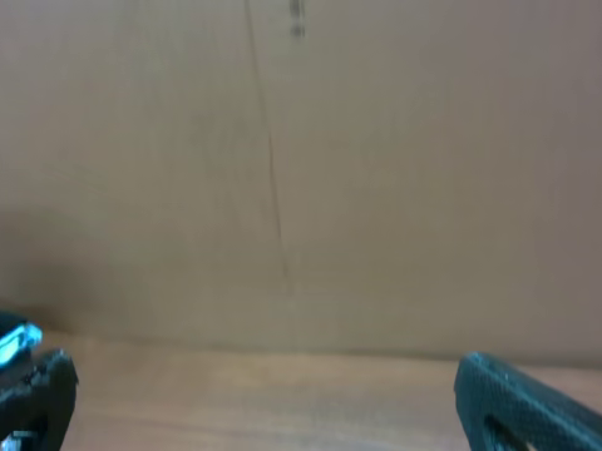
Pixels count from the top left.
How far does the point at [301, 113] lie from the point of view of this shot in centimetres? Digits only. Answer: 47.5
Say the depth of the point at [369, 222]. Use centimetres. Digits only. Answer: 55.1
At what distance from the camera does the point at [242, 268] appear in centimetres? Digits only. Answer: 62.5
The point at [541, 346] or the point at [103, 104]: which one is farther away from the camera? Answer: point at [541, 346]
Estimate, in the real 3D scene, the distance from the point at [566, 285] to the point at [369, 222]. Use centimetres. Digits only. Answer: 27.8
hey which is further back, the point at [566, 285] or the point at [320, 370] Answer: point at [320, 370]
